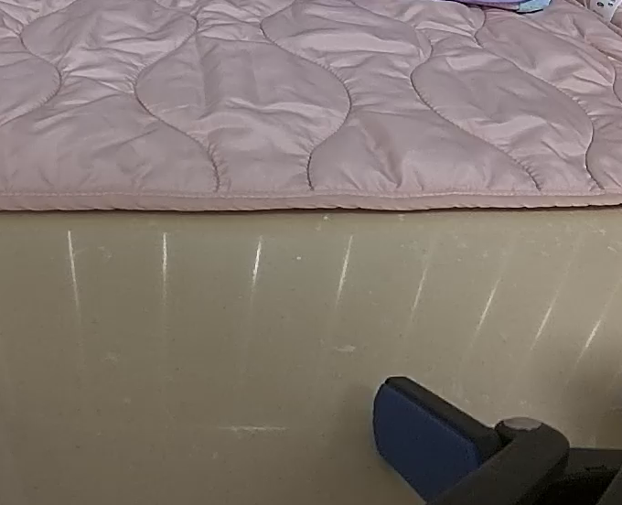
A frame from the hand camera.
Report the depth value at pixel (352,141). (Unit: cm) Roughly is fine.
Around 25cm.
In the actual world, pixel (352,141) is how far from pixel (89,409) in cm? Roughly is fine.
The distance is about 14cm.
Is distance camera to pixel (321,185) smaller than 57cm? Reply YES or NO.
YES
Measured from the camera, is pixel (487,61) farther than pixel (89,409)? Reply YES or NO.
YES
What distance is pixel (240,96) from the camera at in cm? Roughly is fine.
Looks like 27cm.
How far from the camera would you say pixel (23,305) is in cm? Roughly is fine.
Approximately 18cm.
